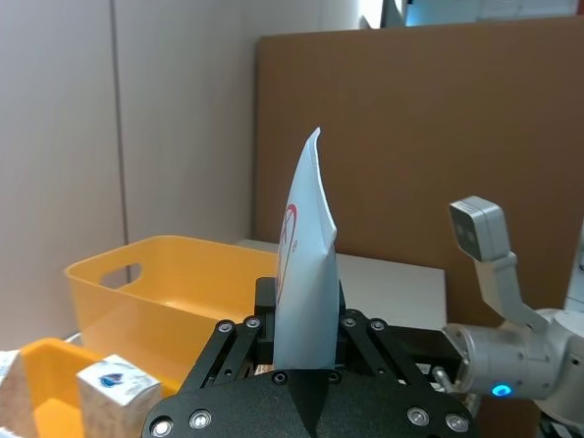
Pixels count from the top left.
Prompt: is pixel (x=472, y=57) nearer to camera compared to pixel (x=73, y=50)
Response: No.

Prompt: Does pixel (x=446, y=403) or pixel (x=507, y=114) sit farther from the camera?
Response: Looks like pixel (x=507, y=114).

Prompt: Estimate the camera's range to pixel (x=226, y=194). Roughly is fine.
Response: Depth: 36 inches.

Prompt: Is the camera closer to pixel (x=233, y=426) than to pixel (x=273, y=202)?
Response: Yes.

